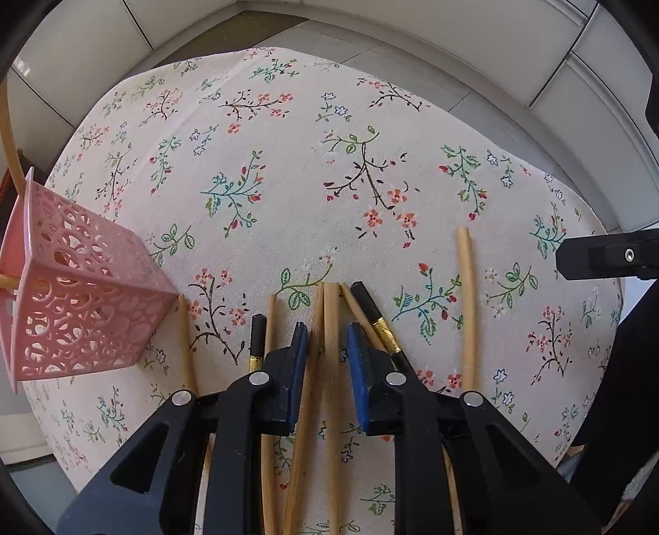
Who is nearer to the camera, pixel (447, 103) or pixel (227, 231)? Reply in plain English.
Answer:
Out of pixel (447, 103) and pixel (227, 231), closest to the camera is pixel (227, 231).
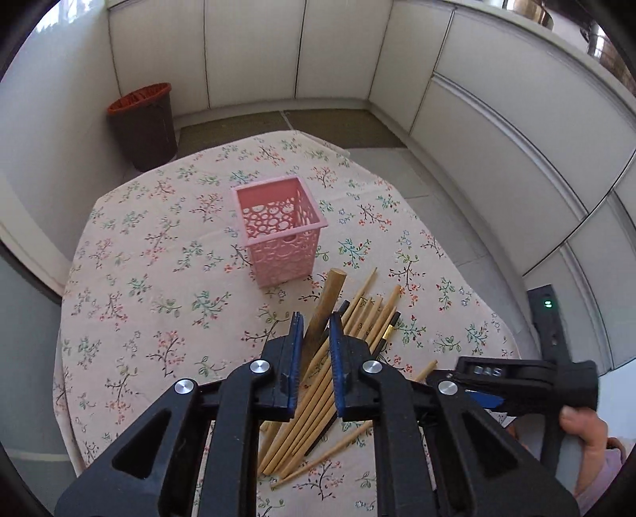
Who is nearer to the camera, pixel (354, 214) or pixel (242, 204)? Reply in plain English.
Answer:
Out of pixel (354, 214) and pixel (242, 204), closest to the camera is pixel (242, 204).
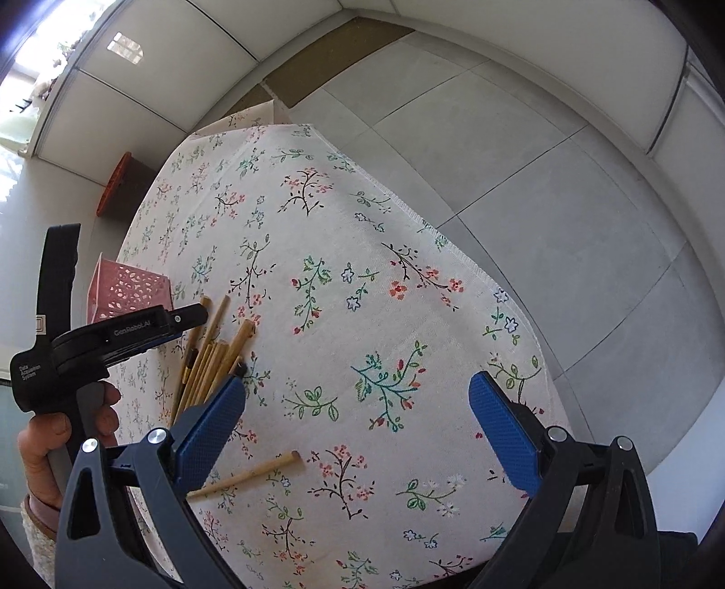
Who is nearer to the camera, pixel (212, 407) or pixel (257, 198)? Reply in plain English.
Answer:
Out of pixel (212, 407) and pixel (257, 198), closest to the camera is pixel (212, 407).
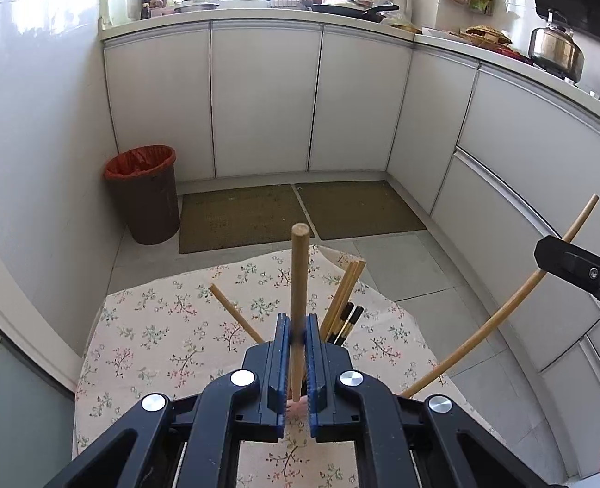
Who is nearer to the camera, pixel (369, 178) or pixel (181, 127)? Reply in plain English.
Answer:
Out of pixel (369, 178) and pixel (181, 127), closest to the camera is pixel (181, 127).
